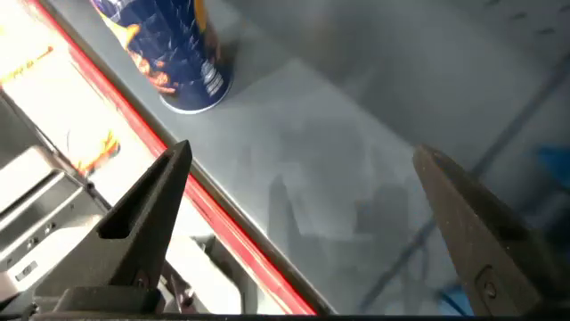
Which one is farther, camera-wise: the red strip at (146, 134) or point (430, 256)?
The red strip at (146, 134)

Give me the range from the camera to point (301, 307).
0.204 meters

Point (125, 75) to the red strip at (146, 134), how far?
0.066 meters

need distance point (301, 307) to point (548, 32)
0.325 meters

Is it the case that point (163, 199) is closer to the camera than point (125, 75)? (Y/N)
Y

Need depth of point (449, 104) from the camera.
0.259 meters

